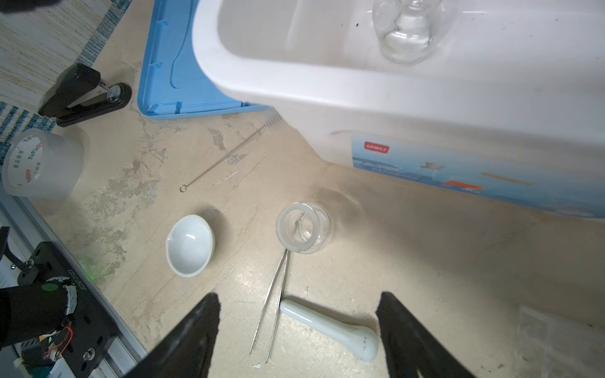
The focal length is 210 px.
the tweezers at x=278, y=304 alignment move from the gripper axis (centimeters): left: 2, down: 12
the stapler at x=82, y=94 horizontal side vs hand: left
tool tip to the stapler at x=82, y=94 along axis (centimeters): 29
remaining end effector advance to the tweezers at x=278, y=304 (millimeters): 86
